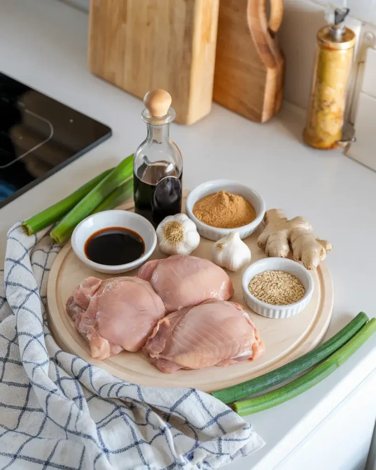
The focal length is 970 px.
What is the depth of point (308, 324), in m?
1.141
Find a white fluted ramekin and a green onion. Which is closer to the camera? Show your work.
White fluted ramekin: pixel (231, 189), depth: about 128.2 cm
Green onion: pixel (293, 365), depth: about 108.8 cm
Compare the depths: 108.8 < 128.2
Closer to the camera: green onion
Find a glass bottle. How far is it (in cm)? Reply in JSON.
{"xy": [158, 162], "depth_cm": 122.1}
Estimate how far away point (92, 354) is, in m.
1.093
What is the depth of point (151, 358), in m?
1.099
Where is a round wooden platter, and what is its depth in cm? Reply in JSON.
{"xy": [210, 378], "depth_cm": 108.4}
